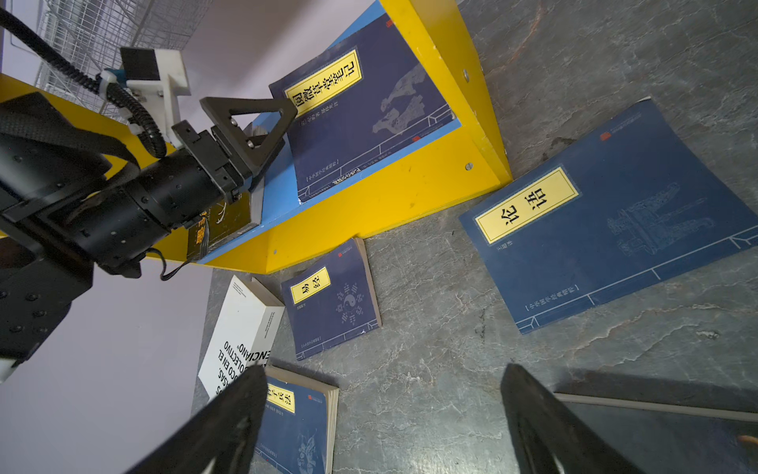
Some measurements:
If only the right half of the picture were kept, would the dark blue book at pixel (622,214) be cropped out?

no

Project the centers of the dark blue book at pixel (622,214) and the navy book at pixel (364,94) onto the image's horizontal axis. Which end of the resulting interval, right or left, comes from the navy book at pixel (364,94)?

left

